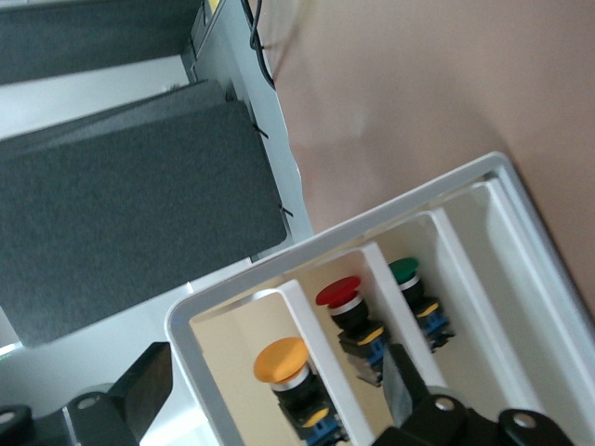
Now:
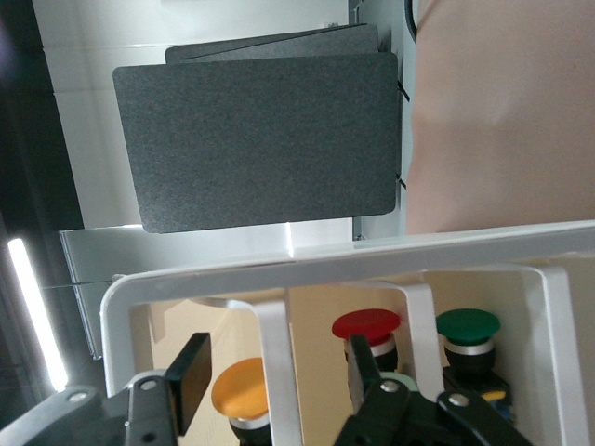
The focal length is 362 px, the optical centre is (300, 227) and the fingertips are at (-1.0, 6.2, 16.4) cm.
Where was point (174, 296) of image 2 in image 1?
[216, 305]
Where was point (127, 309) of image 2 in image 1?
[188, 324]
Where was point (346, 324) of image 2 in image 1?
[326, 296]
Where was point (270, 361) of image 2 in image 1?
[302, 321]
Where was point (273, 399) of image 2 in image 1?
[314, 347]
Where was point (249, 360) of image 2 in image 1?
[272, 343]
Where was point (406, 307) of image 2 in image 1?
[365, 262]
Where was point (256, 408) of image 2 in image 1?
[296, 366]
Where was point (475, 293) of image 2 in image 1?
[396, 247]
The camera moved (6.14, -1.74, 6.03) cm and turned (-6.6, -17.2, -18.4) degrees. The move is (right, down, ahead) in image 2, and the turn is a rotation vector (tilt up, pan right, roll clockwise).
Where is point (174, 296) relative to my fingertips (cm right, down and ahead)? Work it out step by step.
In image 1: (216, 305)
Lens distortion: small
With the camera's turn undone = (216, 305) rotated by (6.6, 17.2, 18.4) degrees = (312, 249)
Parallax in x = 312 − 174 = 138 px
Pixels from centre = 312 − 300 = 12 px
Depth = (focal length × move right − pixels from centre × move ahead) / parallax = (362 × 6.14 − 12 × 6.03) / 138 = (2222.68 − 72.36) / 138 = 2150.32 / 138 = 15.6 cm
Right of the camera = (x − centre x) × depth / focal length = (174 − 300) × 15.6 / 362 = -5.4 cm
Down from the camera = (y − centre y) × depth / focal length = (296 − 227) × 15.6 / 362 = 3.0 cm
Offset = (right, down, depth) − fingertips = (-5.4, 3.0, 15.6) − (-1.0, 6.2, 16.4) = (-4.4, -3.2, -0.8) cm
Between the fingers? no
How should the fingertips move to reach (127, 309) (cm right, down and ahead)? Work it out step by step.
In image 1: (188, 324)
Lens distortion: small
With the camera's turn undone = (188, 324) rotated by (6.6, 17.2, 18.4) degrees = (283, 256)
Parallax in x = 283 − 127 = 156 px
Pixels from centre = 283 − 300 = -17 px
Depth = (focal length × move right − pixels from centre × move ahead) / parallax = (362 × 6.14 − (-17) × 6.03) / 156 = (2222.68 − (-102.51)) / 156 = 2325.19 / 156 = 14.9 cm
Right of the camera = (x − centre x) × depth / focal length = (127 − 300) × 14.9 / 362 = -7.1 cm
Down from the camera = (y − centre y) × depth / focal length = (309 − 227) × 14.9 / 362 = 3.4 cm
Offset = (right, down, depth) − fingertips = (-7.1, 3.4, 14.9) − (-1.0, 6.2, 16.4) = (-6.1, -2.8, -1.5) cm
Between the fingers? no
